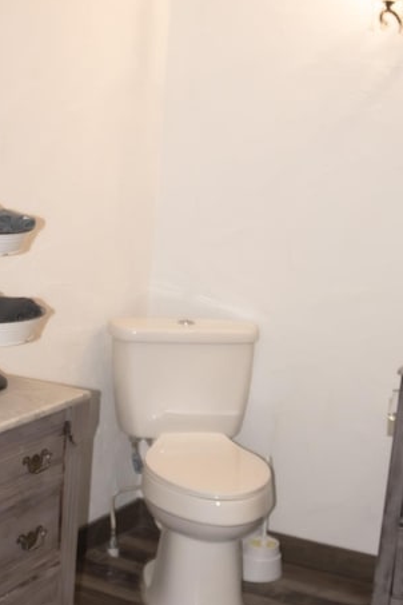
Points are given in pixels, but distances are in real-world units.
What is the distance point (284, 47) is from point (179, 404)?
4.32ft

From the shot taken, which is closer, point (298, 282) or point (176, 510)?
point (176, 510)

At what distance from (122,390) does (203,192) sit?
84 centimetres

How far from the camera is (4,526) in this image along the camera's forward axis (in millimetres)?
2691

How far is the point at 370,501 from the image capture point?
12.8ft

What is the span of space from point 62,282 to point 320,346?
967 millimetres

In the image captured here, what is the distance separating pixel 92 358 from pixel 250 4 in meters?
1.40

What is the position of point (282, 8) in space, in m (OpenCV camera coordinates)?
(0.29, -1.05, 3.82)

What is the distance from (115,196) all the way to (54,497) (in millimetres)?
1341

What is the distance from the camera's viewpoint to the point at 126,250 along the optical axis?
401cm

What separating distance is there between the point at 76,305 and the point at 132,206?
1.64ft

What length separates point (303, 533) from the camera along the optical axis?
4016 millimetres

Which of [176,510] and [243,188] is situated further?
[243,188]

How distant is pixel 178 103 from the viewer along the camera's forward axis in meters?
4.07

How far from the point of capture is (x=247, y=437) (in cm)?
407

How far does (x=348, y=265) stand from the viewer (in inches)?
151

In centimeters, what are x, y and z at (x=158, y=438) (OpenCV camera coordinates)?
(-15, 46, 372)

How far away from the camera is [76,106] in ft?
11.8

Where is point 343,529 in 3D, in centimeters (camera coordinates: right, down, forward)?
(50, 80, 395)

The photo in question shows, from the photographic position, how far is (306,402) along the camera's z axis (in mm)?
3962
